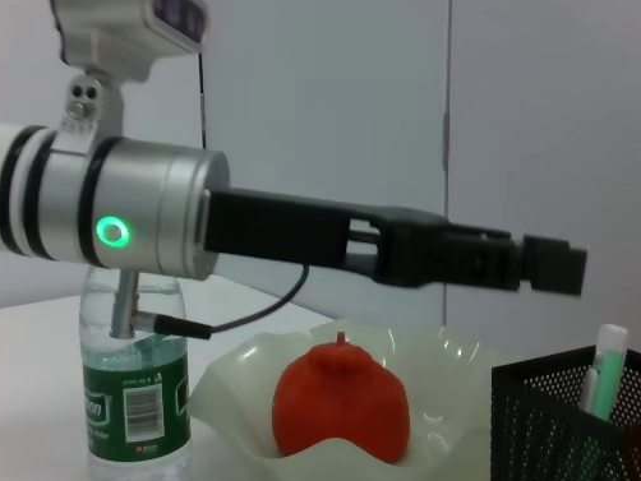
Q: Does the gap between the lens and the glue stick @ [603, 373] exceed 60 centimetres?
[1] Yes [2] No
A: [2] No
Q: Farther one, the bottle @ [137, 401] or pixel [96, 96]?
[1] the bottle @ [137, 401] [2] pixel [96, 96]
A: [1] the bottle @ [137, 401]
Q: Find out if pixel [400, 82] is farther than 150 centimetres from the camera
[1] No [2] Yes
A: [1] No
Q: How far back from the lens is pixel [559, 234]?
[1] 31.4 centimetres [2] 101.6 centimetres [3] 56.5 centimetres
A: [3] 56.5 centimetres
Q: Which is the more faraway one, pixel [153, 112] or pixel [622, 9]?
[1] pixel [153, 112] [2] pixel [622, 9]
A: [1] pixel [153, 112]
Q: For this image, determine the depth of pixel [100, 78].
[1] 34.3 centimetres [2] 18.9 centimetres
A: [1] 34.3 centimetres
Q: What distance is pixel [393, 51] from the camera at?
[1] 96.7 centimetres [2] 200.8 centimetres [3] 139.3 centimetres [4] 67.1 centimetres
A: [4] 67.1 centimetres
